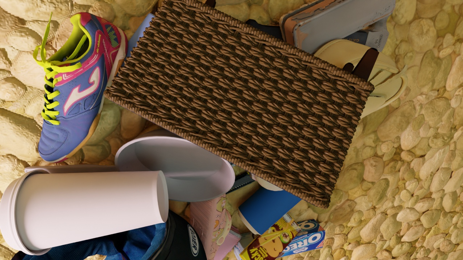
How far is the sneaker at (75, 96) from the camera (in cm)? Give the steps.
Edge pixels: (100, 17), (43, 159)
Real size across the view ≈ 23.2 cm
Size in the image = √((100 − 43)² + (159 − 17)²) = 153 px
Focal length ≈ 330 px
Depth = focal length × real size ÷ size in the image = 330 × 23.2 ÷ 153 = 50.0 cm
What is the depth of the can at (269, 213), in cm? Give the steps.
Edge pixels: (250, 230), (291, 193)
Real size across the view ≈ 12.4 cm
Size in the image = √((291 − 250)² + (230 − 193)²) = 55 px
Depth = focal length × real size ÷ size in the image = 330 × 12.4 ÷ 55 = 74.4 cm
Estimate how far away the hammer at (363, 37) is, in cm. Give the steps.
Edge pixels: (245, 22), (387, 20)
Real size across the view ≈ 27.3 cm
Size in the image = √((387 − 245)² + (22 − 20)²) = 142 px
Depth = focal length × real size ÷ size in the image = 330 × 27.3 ÷ 142 = 63.4 cm
